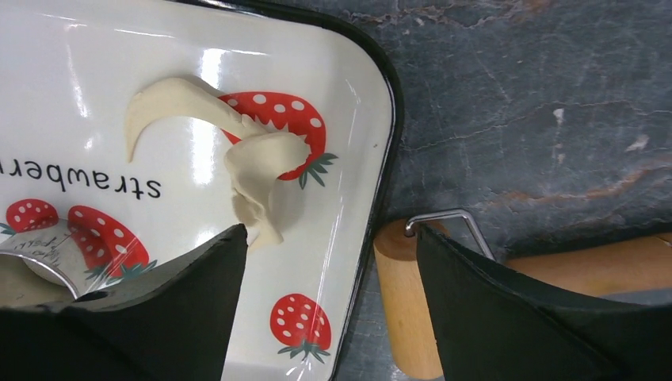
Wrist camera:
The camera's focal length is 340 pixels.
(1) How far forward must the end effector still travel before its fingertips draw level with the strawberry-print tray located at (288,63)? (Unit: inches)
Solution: Around 2.6 in forward.
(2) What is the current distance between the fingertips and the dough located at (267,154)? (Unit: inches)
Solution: approx 2.2 in
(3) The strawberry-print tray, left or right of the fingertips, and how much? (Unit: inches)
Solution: 0.8 in to the left or so.
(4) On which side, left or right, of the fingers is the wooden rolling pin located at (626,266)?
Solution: The wooden rolling pin located at (626,266)? right.
